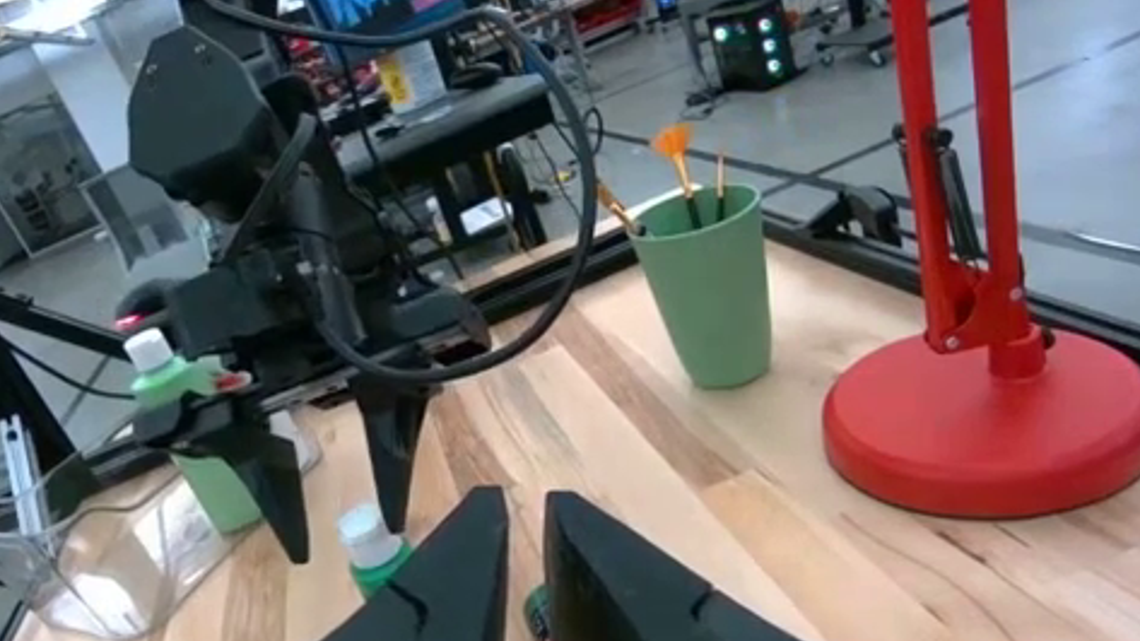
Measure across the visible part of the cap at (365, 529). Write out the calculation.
Physical size: about 3.0 cm
Edges: (354, 507), (382, 563)
Size in pixels = sqrt((382 - 354)^2 + (563 - 507)^2) = 63 px
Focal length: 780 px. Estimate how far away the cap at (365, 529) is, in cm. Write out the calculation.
Depth = focal length * physical size / size in pixels = 780 * 3.0 / 63 = 37.1 cm
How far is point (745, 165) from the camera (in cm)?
353.4
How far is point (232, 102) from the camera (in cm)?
33.0
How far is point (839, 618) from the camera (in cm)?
35.3
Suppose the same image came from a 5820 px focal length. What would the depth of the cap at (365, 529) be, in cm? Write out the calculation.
Depth = focal length * physical size / size in pixels = 5820 * 3.0 / 63 = 277.1 cm
